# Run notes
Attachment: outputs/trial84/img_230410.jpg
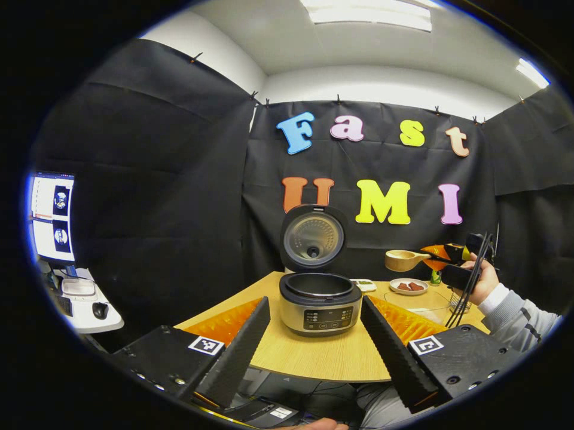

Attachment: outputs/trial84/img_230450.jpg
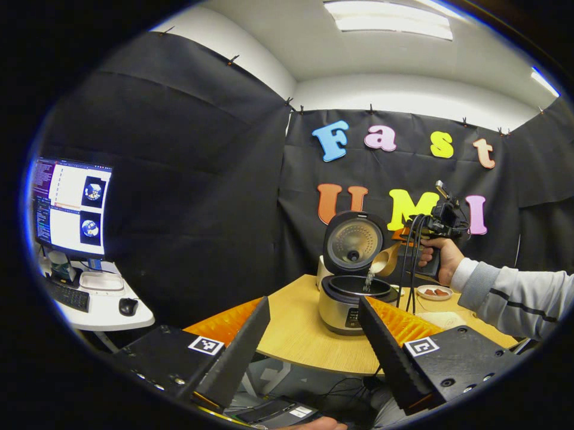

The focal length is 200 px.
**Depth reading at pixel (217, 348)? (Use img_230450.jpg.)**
6.6 centimeters.

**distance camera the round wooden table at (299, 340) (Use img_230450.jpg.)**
39.8 centimeters.

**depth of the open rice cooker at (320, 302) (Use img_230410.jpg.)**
39.3 centimeters.

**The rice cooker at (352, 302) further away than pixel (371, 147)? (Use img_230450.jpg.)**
No.

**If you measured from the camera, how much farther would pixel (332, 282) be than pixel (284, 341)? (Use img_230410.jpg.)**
14.5 centimeters.

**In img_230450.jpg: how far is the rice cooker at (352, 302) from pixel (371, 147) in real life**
110.0 centimeters.

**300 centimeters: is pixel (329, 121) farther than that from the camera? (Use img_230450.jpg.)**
No.

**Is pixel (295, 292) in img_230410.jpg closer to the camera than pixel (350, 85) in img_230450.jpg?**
Yes.

